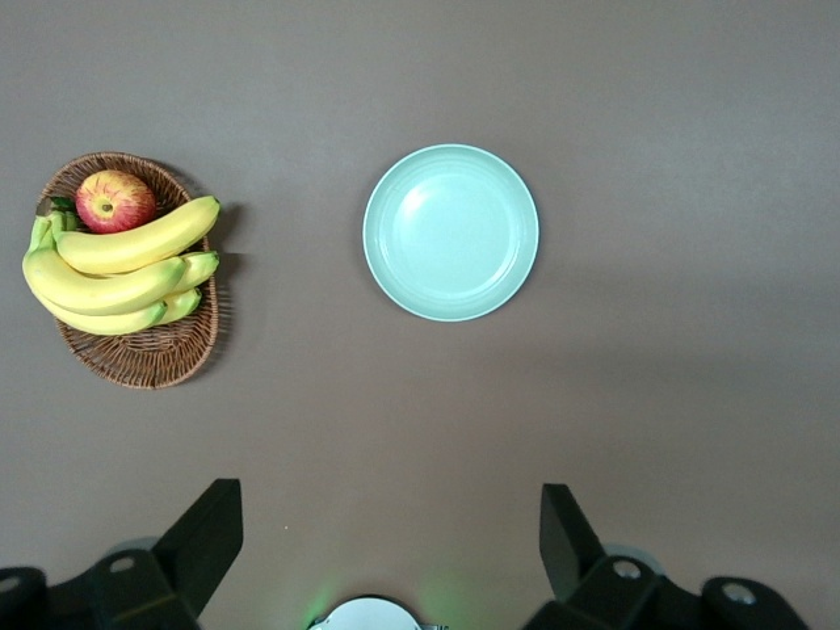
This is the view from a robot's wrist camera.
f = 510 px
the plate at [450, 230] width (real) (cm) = 19.8
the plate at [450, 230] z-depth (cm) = 59.4
